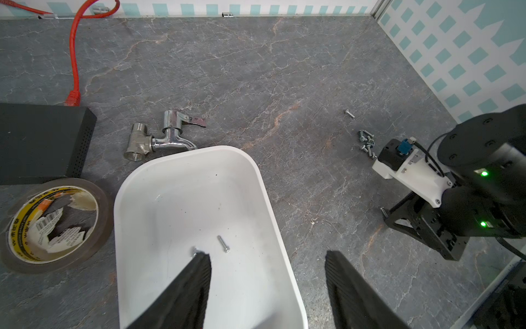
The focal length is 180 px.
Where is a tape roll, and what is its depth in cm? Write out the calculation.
Position in the image: (66, 259)
Opposite edges: (55, 180), (57, 269)
Apparent span = √((57 - 55)² + (269 - 180)²) = 89 px
Real span ≈ 9.7 cm
Depth = focal length · real span / apparent span = 180 · 9.7 / 89 = 19.6 cm
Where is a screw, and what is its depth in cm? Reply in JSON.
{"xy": [225, 247], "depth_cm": 25.2}
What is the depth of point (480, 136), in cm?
18.5
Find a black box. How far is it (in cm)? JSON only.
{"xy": [66, 125], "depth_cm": 24.9}
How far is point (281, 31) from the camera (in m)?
0.485
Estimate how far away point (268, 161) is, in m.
0.324
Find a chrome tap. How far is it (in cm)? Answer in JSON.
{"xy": [143, 144], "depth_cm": 26.5}
